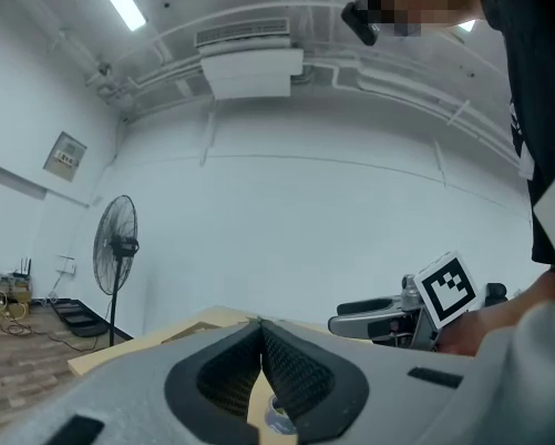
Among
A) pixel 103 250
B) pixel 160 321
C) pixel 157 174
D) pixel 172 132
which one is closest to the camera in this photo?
pixel 103 250

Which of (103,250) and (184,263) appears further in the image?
(184,263)

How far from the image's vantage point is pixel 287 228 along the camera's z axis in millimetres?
1358

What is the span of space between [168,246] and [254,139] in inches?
53.94

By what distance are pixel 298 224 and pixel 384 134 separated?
4.650 ft

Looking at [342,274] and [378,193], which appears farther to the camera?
[378,193]

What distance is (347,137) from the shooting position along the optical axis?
160.8 centimetres

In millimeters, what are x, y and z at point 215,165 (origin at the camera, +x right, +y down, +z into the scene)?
(-607, -580, 1577)

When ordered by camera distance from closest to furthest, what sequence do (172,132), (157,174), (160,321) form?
1. (160,321)
2. (157,174)
3. (172,132)

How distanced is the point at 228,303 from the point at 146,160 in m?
1.988

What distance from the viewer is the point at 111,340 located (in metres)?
0.741

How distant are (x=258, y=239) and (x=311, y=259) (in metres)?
0.448

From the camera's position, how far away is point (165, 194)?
1.517 metres

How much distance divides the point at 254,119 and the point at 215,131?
0.458 meters

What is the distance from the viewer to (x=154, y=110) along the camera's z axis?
72.88 inches

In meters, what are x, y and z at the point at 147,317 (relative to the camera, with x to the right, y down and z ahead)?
(-1.218, 0.902, 1.153)

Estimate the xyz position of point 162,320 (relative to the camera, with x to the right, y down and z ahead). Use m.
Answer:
(-1.032, 0.885, 1.150)

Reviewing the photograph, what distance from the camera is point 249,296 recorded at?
1.209m

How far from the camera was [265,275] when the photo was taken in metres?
1.254

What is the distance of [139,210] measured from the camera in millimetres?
1488

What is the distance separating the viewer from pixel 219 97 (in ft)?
5.222

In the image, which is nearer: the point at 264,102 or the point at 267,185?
the point at 267,185

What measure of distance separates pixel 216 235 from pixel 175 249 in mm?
428
